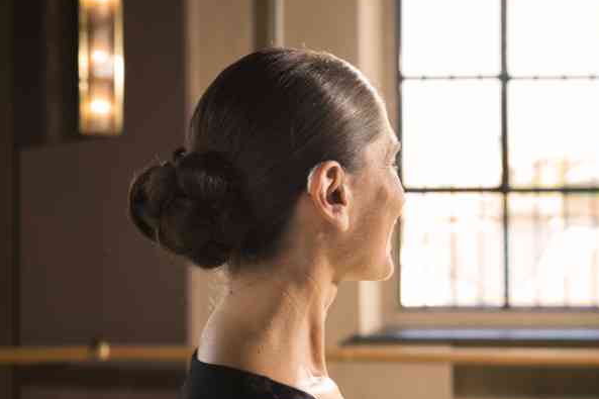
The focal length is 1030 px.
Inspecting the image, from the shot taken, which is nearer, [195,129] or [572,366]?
[195,129]

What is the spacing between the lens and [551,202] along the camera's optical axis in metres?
4.02

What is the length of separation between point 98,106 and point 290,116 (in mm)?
2472

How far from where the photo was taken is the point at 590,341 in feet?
12.1

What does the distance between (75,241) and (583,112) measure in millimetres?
2009

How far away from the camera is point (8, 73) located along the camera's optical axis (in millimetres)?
3919

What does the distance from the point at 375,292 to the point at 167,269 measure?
2.65 ft

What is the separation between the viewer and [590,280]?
13.1 feet

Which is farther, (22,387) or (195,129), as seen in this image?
(22,387)

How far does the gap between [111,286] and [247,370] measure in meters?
3.08

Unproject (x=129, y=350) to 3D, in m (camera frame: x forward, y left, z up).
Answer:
(3.69, 0.61, -0.54)

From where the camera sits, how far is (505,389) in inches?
150

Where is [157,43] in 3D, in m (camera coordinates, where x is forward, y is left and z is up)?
(3.83, 0.53, 0.58)

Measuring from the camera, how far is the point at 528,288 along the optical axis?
159 inches

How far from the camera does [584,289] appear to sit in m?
4.00

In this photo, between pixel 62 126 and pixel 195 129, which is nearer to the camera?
pixel 195 129

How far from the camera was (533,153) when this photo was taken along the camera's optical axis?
13.2 feet

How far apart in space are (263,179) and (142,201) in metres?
0.20

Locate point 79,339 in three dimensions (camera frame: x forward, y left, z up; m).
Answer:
(3.85, 0.83, -0.53)

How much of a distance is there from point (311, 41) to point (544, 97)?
0.96 meters

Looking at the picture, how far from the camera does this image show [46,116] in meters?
3.73
